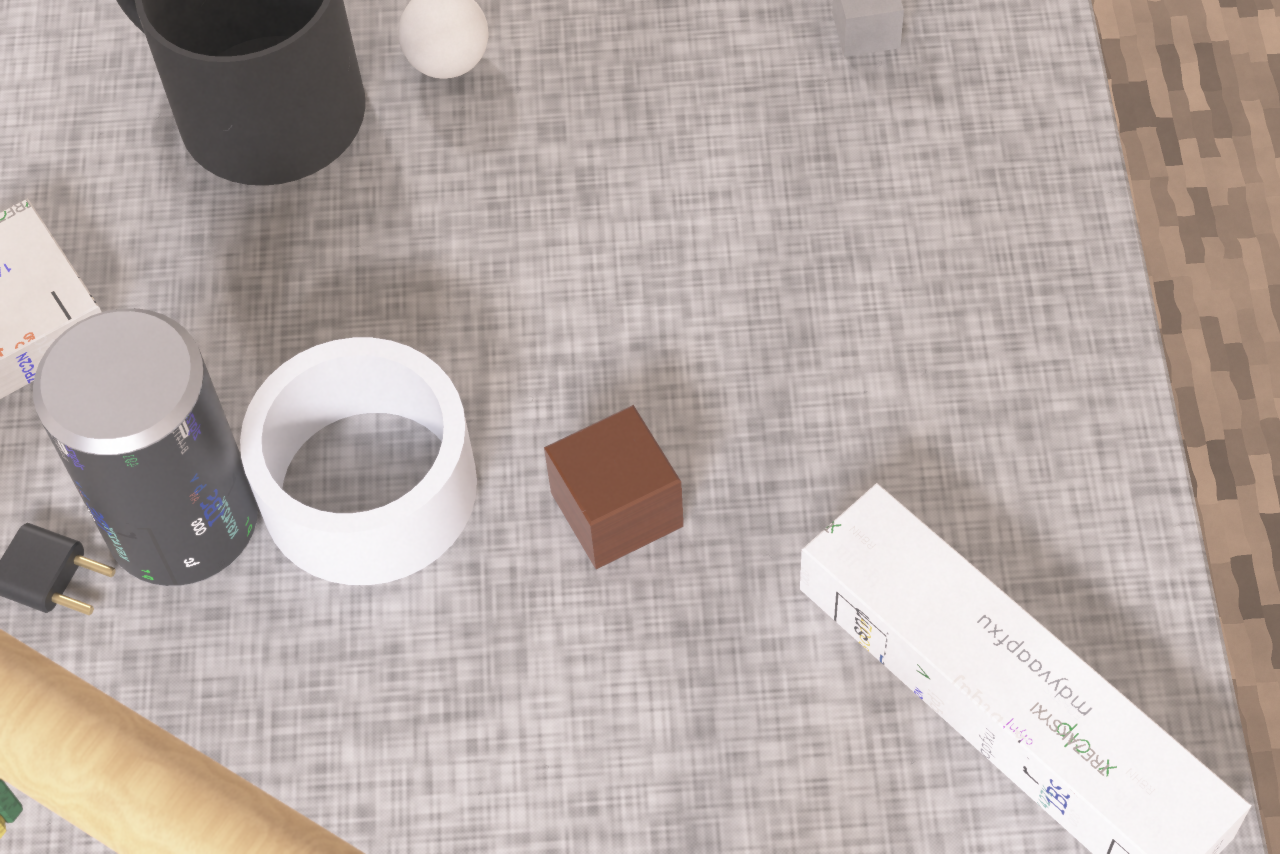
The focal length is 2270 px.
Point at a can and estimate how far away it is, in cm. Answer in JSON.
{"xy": [147, 445], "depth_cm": 86.0}
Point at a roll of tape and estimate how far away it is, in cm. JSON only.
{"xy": [336, 396], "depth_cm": 98.4}
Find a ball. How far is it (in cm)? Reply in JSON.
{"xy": [443, 36], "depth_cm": 106.0}
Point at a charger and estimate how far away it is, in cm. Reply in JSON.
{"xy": [44, 569], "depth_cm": 95.2}
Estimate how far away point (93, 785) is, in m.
0.481
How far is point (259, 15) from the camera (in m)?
1.093
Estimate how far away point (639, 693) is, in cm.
92.9
